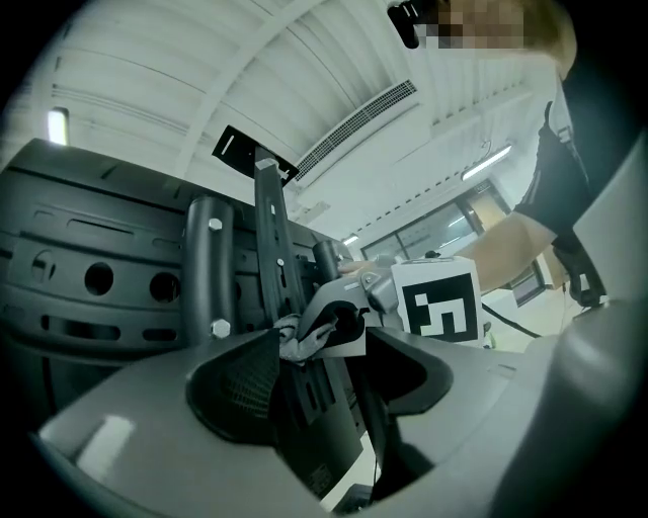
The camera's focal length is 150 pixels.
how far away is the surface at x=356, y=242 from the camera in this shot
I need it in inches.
The camera is 156.1 in from the surface at x=356, y=242.
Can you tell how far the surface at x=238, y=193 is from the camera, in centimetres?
Close to 165.5 cm.
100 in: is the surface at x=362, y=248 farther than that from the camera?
yes
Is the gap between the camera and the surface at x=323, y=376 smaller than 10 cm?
no
